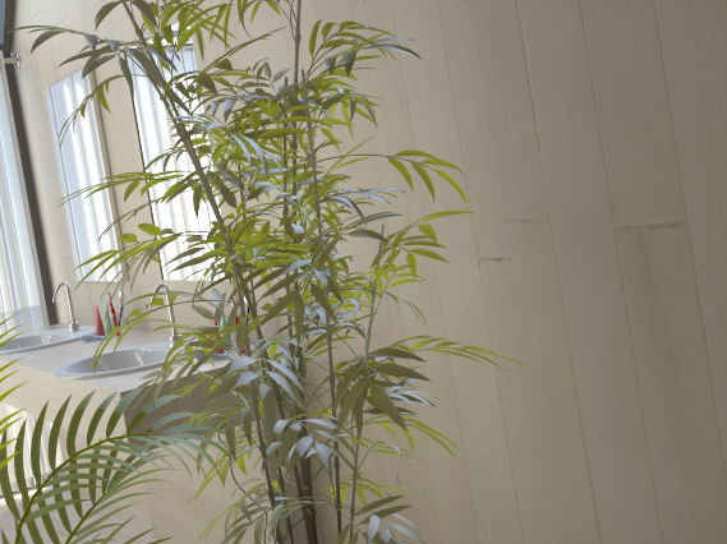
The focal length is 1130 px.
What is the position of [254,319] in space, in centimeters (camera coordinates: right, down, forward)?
(-20, 9, 208)

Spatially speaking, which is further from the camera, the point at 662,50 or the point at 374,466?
the point at 374,466

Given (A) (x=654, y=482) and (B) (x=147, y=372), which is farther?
(B) (x=147, y=372)

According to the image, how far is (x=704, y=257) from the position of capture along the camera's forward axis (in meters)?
1.92

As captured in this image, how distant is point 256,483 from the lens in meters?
3.46

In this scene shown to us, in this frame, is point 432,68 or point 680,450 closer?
point 680,450

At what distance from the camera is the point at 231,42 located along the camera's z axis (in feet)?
11.0

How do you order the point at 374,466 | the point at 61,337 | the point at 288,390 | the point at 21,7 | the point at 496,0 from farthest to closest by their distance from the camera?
1. the point at 21,7
2. the point at 61,337
3. the point at 374,466
4. the point at 496,0
5. the point at 288,390

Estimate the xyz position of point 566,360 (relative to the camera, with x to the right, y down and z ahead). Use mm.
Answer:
(411, 179, 2291)

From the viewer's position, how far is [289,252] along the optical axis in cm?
209

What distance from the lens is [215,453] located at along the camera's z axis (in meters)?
3.71

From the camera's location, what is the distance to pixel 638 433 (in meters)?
2.15

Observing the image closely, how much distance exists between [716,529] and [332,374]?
2.42ft

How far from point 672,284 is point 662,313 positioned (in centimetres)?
7

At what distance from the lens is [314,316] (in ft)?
7.50

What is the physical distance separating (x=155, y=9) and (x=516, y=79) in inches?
28.7

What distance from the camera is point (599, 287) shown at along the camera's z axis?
7.09ft

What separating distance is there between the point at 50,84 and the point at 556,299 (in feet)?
11.2

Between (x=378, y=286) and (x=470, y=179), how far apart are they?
48 centimetres

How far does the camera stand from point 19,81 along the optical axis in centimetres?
548

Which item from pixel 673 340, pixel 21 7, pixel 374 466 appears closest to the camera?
pixel 673 340

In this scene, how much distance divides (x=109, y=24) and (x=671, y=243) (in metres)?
2.87

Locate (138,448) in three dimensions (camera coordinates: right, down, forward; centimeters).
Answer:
(-38, 29, 192)
